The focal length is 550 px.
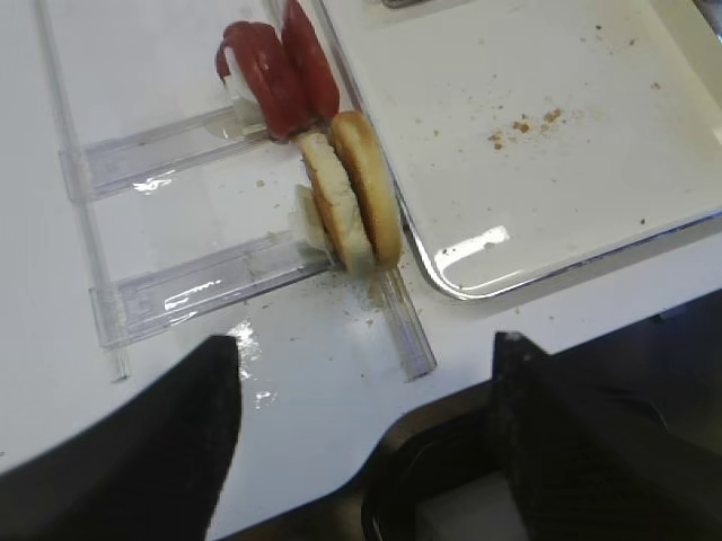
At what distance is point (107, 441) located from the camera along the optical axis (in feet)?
0.249

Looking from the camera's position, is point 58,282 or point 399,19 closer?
point 58,282

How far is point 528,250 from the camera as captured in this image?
357mm

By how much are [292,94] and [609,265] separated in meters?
0.229

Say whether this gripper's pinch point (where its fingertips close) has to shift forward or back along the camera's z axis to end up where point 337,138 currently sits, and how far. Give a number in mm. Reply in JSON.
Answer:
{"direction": "forward", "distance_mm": 176}

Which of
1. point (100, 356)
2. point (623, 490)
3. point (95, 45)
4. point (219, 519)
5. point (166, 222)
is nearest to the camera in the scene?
point (623, 490)

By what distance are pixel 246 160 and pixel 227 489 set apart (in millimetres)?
206

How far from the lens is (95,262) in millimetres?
354

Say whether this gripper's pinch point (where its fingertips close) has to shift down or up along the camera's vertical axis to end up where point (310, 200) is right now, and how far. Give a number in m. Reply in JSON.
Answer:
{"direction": "up", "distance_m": 0.053}

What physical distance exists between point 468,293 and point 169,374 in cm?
26.8

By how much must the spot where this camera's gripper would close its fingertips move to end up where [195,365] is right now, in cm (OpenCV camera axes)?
(-3.1, -0.6, -2.1)

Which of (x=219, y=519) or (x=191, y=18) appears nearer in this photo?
(x=219, y=519)

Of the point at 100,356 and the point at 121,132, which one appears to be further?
the point at 121,132

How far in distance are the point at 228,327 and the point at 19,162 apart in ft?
0.609

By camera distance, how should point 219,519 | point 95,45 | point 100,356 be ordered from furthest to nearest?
point 95,45 > point 100,356 > point 219,519

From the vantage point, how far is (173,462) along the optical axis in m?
0.083

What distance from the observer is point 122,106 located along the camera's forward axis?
39.1 cm

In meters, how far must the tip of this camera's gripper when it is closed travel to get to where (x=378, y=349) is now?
0.221

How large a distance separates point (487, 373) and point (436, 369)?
31 mm

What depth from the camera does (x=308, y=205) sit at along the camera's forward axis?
313mm

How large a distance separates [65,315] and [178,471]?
30.1cm

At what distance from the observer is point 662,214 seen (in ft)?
1.200

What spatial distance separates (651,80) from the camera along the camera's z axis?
39.8cm

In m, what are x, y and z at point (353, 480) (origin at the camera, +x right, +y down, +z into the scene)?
(-0.005, 0.134, 0.316)

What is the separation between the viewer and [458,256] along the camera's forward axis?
35.5cm

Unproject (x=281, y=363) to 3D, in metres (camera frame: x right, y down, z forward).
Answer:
(-0.049, 0.072, 0.335)

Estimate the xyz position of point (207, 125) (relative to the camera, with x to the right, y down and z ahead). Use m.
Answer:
(-0.108, -0.083, 0.386)
